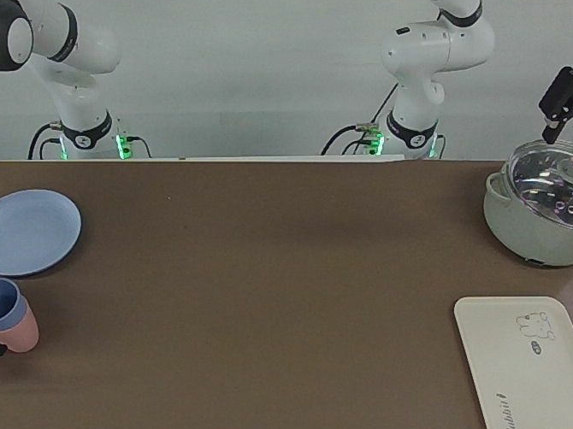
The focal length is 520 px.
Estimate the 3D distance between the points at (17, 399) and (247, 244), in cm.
52.0
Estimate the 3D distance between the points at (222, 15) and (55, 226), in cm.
89.5
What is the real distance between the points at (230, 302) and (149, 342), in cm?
17.2
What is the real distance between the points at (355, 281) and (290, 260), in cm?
13.9
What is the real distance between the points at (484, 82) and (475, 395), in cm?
133.8
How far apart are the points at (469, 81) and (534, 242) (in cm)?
103.0
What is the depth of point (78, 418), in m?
0.883
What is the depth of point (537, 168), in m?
1.067
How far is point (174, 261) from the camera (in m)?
1.077
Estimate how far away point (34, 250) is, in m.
1.075
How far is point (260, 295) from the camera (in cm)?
103.1
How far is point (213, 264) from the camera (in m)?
1.074
